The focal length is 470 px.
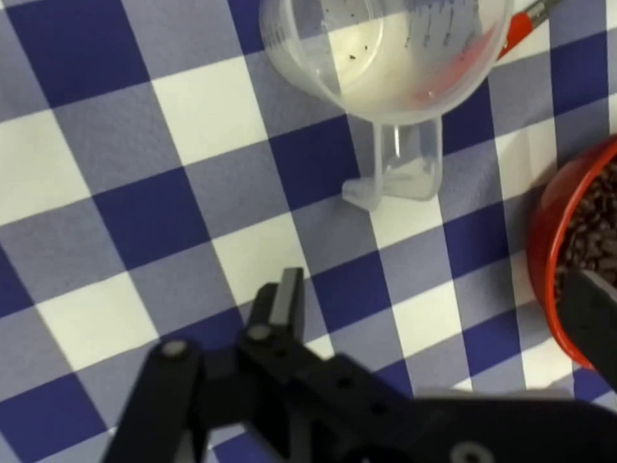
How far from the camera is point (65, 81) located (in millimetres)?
208

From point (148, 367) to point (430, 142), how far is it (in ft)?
0.667

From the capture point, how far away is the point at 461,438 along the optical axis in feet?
0.248

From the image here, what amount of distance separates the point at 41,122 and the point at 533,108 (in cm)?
25.6

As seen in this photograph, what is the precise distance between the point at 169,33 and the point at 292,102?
0.204ft

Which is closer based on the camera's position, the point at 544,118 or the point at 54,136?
the point at 54,136

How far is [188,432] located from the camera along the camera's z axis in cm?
8.9

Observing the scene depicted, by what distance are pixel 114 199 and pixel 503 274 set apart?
0.234m

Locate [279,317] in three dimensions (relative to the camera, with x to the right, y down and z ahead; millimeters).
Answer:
(-8, 23, 126)

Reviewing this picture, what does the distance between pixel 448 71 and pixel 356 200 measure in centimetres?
8.3

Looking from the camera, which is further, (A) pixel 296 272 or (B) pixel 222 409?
(A) pixel 296 272

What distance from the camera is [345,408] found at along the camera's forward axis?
3.37 inches

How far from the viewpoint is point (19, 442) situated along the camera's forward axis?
0.248 metres

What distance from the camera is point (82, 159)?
21.8 cm

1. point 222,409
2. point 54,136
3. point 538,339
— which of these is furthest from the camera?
point 538,339

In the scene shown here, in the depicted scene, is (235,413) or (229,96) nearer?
(235,413)

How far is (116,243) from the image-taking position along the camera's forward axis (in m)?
0.232

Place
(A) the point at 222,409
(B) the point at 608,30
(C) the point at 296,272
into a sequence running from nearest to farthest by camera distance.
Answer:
1. (A) the point at 222,409
2. (C) the point at 296,272
3. (B) the point at 608,30

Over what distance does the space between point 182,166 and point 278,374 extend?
0.151m

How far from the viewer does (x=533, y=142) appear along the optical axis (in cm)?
27.9

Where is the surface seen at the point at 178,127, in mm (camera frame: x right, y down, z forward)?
(-60, -49, 224)

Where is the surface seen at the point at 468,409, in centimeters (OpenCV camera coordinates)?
(3.2, 3.5, 9.2)

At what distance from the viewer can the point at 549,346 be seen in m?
0.333
